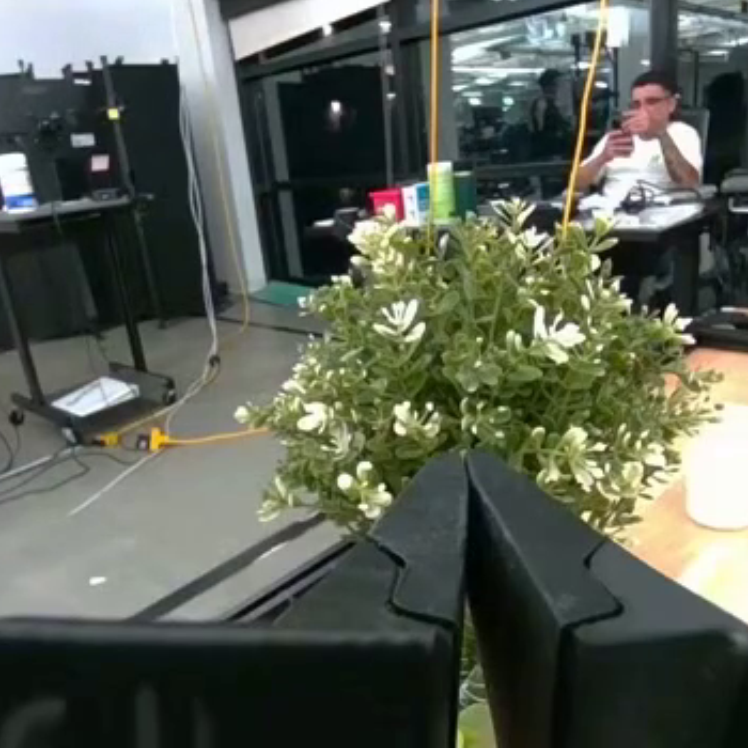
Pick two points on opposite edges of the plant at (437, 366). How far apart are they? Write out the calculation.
Actual size ≈ 15.9 cm
Edge pixels: (298, 364), (692, 370)
Size in the image = √((692 - 298)² + (370 - 364)²) = 394 px
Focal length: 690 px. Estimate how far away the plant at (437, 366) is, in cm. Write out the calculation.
Distance = focal length × actual size / size in the image = 690 × 15.9 / 394 = 27.8 cm
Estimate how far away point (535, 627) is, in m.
0.07
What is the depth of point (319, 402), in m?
0.27
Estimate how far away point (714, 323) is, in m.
0.79
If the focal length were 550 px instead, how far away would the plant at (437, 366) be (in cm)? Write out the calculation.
Distance = focal length × actual size / size in the image = 550 × 15.9 / 394 = 22.2 cm
